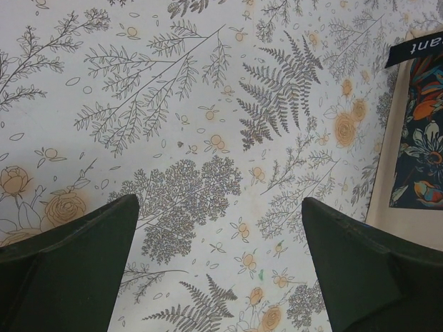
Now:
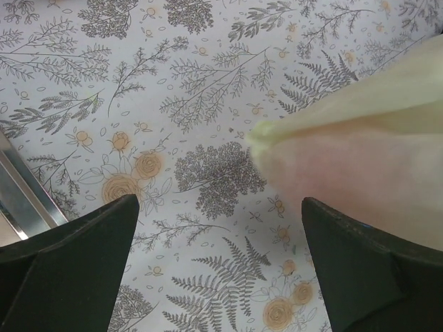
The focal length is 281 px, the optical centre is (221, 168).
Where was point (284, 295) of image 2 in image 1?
[252, 326]
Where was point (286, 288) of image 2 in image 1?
[254, 318]
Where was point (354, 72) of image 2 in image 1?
[318, 58]
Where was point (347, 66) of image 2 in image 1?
[312, 51]
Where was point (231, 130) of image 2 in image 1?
[180, 144]
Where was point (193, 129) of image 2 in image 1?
[128, 149]
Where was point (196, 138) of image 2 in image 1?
[133, 161]
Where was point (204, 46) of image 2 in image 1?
[134, 25]
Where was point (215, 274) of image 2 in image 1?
[174, 327]
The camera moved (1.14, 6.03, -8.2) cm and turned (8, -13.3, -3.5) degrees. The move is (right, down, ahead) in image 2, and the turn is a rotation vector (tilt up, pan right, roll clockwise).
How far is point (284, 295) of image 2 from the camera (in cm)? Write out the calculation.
In image 1: (252, 326)
Lens distortion: small
Corrected for the turn = (252, 326) rotated by (-8, 13.3, 3.5) degrees = (315, 397)
Shift in y = 397 - 295 = 102 px
Pixels from centre = 397 - 168 = 229 px
Depth = (focal length · move down - pixels from centre · move ahead) / shift = (281 · 6.03 - 229 · (-8.2)) / 102 = (1694.43 - (-1877.8)) / 102 = 3572.23 / 102 = 35.0 cm
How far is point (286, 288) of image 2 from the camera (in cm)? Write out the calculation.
In image 1: (254, 318)
Lens distortion: small
Corrected for the turn = (254, 318) rotated by (-8, 13.3, 3.5) degrees = (318, 388)
Shift in y = 388 - 288 = 100 px
Pixels from centre = 388 - 168 = 220 px
Depth = (focal length · move down - pixels from centre · move ahead) / shift = (281 · 6.03 - 220 · (-8.2)) / 100 = (1694.43 - (-1804)) / 100 = 3498.43 / 100 = 35.0 cm
